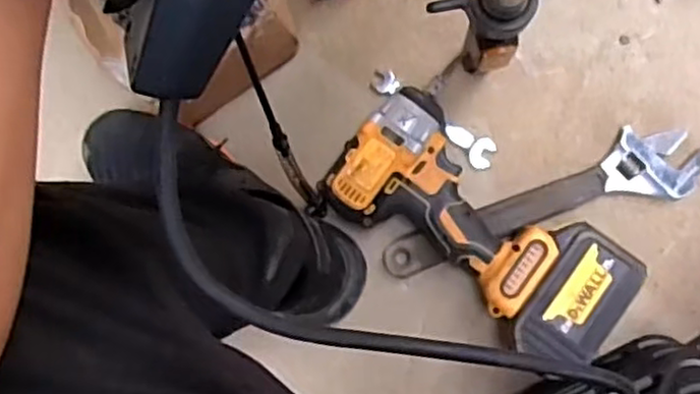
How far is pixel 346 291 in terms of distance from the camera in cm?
62.1

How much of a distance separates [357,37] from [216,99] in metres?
0.145

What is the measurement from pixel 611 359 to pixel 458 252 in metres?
0.161

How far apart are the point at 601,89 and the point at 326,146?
25.8cm

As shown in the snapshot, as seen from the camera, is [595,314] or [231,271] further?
[595,314]

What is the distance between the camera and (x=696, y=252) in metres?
0.627

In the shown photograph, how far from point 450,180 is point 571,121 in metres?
0.129

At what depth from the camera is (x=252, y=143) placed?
667mm

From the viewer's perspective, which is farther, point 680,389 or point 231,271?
point 680,389

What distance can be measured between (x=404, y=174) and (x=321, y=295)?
12.0 centimetres

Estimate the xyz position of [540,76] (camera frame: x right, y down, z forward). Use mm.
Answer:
(176, -110, 638)

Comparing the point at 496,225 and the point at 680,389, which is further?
the point at 496,225

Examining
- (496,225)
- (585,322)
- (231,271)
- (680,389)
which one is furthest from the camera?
(496,225)

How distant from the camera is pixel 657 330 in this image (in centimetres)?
63.1

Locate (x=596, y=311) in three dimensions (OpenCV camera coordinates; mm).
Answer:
(196, 89, 560)

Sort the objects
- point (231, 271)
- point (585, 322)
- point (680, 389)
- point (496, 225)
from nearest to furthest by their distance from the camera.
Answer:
point (231, 271) < point (680, 389) < point (585, 322) < point (496, 225)

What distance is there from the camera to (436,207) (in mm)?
599

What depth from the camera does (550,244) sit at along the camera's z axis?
1.881 ft

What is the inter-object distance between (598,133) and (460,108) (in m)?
0.128

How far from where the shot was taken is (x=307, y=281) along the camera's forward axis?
547mm

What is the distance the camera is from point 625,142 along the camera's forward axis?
618 mm

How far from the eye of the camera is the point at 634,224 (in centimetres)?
63.4

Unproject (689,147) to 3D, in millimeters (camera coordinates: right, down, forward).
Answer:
(303, -44, 614)
